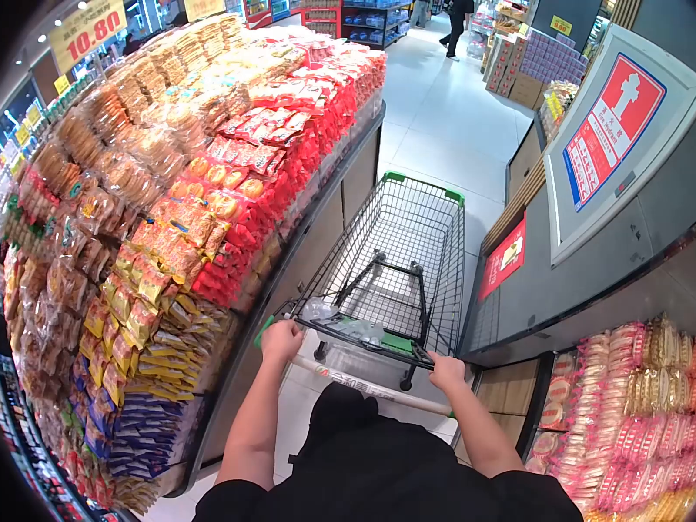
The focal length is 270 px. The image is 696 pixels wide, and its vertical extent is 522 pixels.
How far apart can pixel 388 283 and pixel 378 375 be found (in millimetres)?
576

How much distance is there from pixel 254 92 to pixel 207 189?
427mm

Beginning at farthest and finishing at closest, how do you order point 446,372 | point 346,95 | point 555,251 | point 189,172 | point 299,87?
1. point 346,95
2. point 299,87
3. point 555,251
4. point 189,172
5. point 446,372

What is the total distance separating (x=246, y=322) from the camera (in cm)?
86.6

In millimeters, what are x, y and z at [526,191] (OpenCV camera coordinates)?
(880, -347, 1074)

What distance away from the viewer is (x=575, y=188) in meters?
0.629

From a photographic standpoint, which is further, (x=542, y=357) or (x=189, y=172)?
(x=542, y=357)

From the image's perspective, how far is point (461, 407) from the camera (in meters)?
0.477

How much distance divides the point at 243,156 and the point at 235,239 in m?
0.230

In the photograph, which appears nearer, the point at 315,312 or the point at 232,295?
the point at 232,295

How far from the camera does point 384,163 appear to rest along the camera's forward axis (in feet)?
7.211

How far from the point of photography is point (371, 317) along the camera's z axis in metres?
1.159

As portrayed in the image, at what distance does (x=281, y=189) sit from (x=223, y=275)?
0.276 metres

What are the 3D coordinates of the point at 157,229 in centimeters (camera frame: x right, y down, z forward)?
(-46.9, -7.6, 52.7)

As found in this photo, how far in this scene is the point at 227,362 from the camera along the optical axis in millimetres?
793

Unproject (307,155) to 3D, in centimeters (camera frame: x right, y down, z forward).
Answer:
(-13.4, -34.1, 81.1)

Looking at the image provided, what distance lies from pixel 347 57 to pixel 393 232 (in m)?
0.912

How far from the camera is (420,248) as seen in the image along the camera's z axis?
47.80 inches

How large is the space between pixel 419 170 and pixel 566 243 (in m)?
1.685

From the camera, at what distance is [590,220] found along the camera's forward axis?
1.666 feet

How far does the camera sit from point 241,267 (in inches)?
26.82

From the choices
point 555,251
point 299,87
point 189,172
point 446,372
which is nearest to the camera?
point 446,372

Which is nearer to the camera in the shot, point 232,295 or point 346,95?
point 232,295
